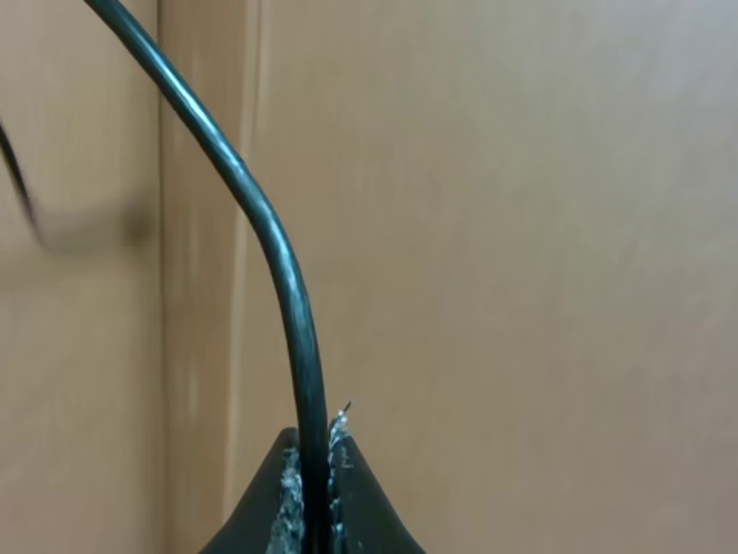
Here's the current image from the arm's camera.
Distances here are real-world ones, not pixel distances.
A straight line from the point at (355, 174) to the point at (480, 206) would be 0.07 m long.
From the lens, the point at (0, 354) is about 0.25 m away.
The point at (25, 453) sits 0.27 m from the camera.
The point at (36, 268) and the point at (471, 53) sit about 0.26 m from each other.
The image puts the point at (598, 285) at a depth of 0.27 m.
